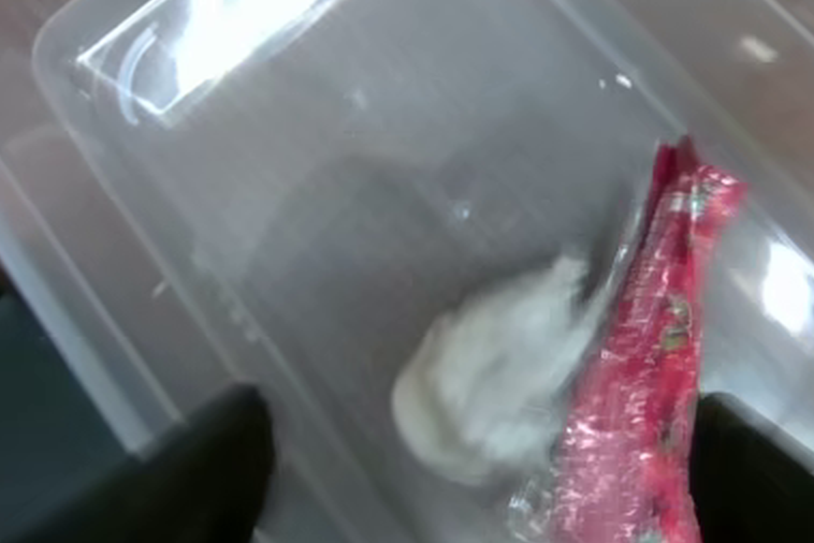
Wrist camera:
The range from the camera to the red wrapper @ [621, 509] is 19.0 centimetres.
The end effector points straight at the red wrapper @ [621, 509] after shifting 3.9 centimetres to the right and 9.4 centimetres down.
